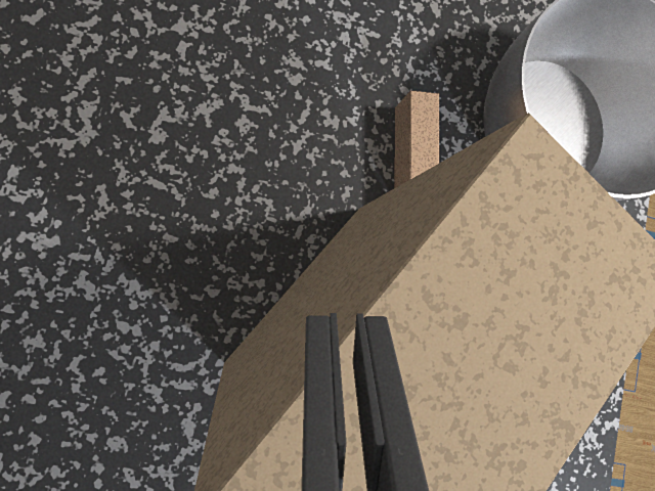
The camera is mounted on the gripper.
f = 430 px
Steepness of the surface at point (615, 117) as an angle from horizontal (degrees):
63°
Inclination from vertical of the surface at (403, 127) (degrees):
0°
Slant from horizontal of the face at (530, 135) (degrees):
0°
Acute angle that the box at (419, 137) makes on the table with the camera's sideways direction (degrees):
89°
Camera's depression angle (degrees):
78°
